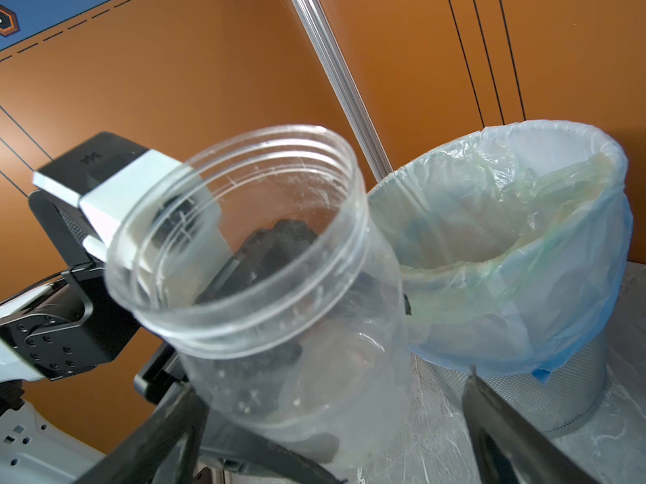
Tell me how far into the scene the pale plastic bag @ (563, 293) sits, measured from the camera.
Options: 191 millimeters | 398 millimeters
191 millimeters

What distance is point (371, 171) from the camera at?
Options: 550 millimeters | 820 millimeters | 1222 millimeters
820 millimeters

What's the z-distance of point (20, 253) from the camera?
Options: 1484 millimeters | 917 millimeters | 566 millimeters
566 millimeters

From where this photo was taken, how far away is point (565, 297)?
Options: 109 millimeters | 194 millimeters | 61 millimeters | 34 millimeters
194 millimeters

